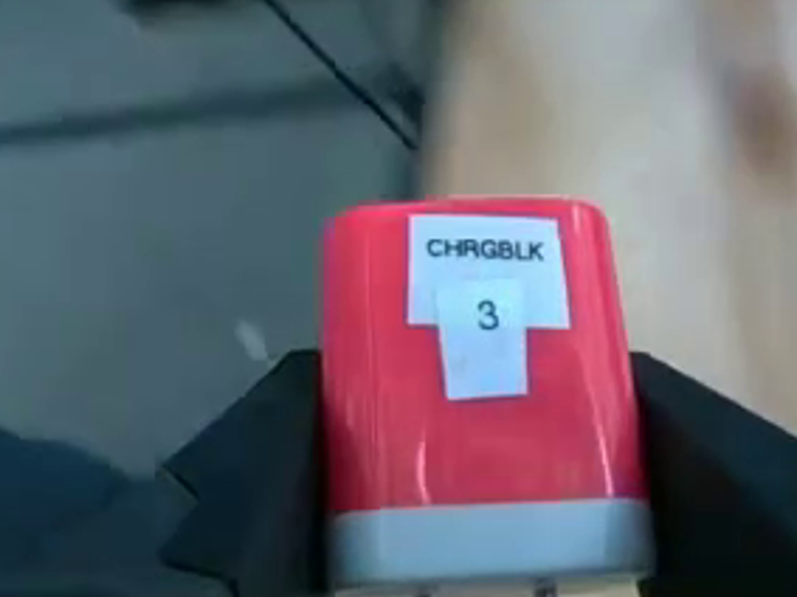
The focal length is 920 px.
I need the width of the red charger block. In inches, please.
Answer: Roughly 1.2 inches
